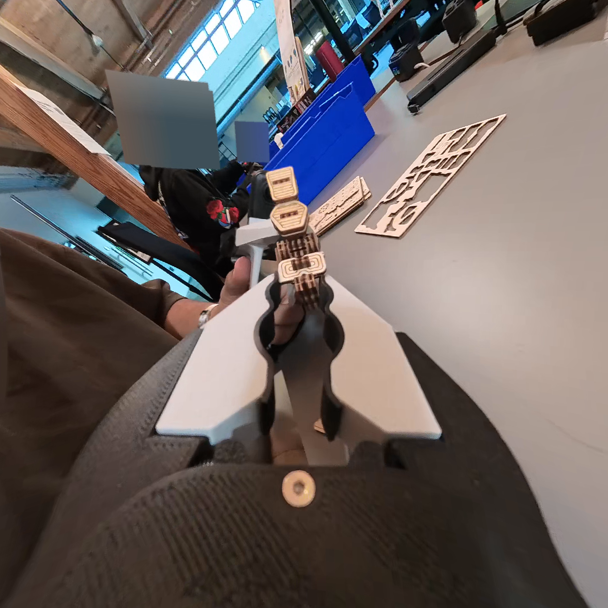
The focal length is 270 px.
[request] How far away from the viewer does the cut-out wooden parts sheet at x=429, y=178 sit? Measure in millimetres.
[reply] Maybe 308 mm.
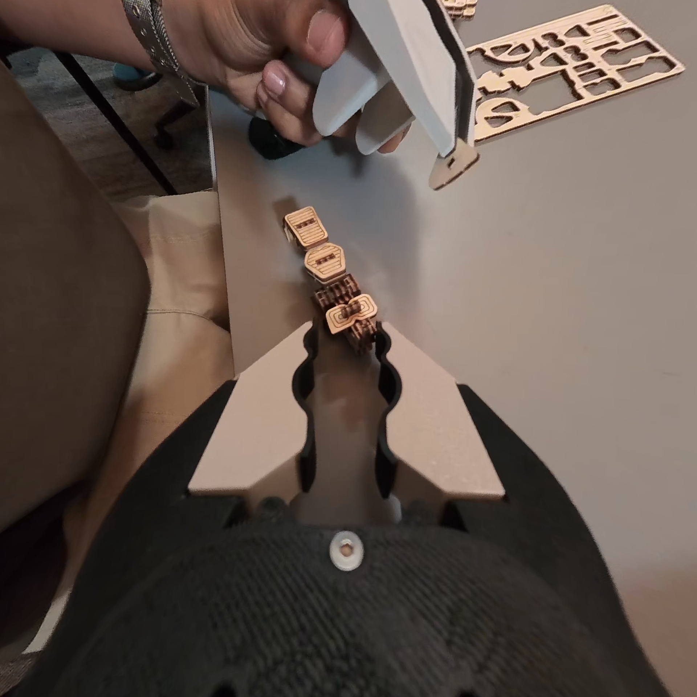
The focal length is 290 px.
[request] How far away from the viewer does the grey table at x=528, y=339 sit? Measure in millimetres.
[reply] Maybe 158 mm.
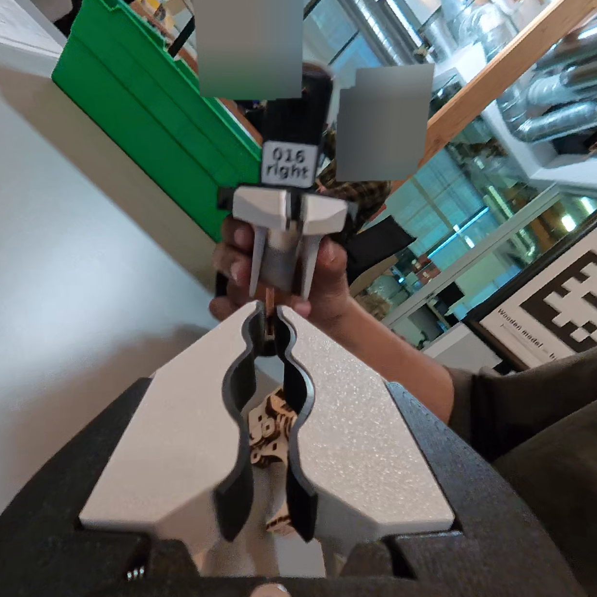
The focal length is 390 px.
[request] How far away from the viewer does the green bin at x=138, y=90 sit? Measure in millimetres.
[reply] Maybe 417 mm.
